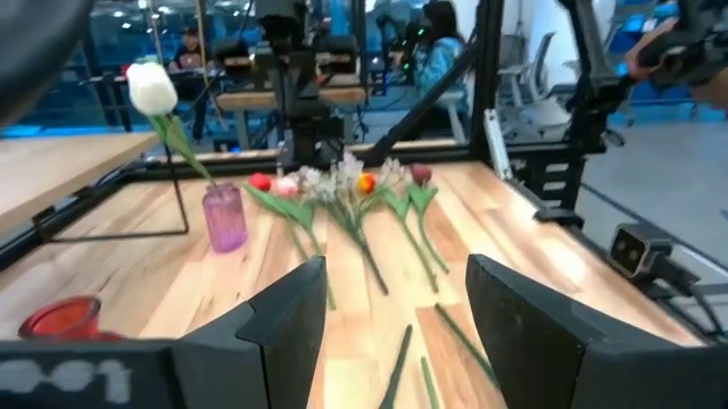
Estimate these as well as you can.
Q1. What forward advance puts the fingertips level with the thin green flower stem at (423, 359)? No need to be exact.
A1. 0.15m

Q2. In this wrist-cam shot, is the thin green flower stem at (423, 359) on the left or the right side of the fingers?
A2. Right

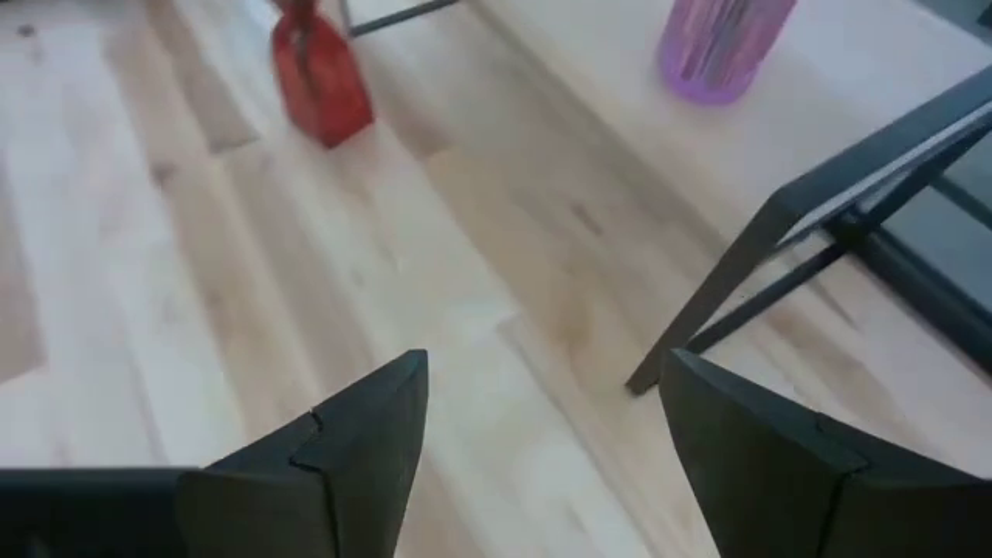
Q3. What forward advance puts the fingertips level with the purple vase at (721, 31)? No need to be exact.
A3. 0.12m

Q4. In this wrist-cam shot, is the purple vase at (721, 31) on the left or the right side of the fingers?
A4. Right

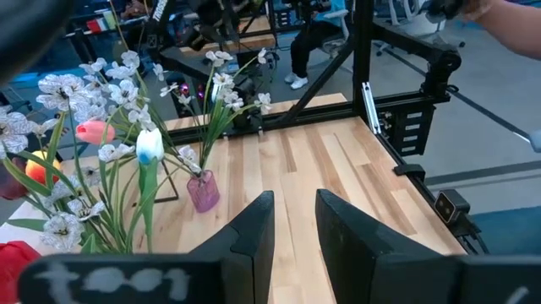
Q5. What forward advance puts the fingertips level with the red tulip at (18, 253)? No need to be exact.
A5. 0.04m

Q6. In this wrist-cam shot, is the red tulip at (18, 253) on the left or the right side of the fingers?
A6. Left

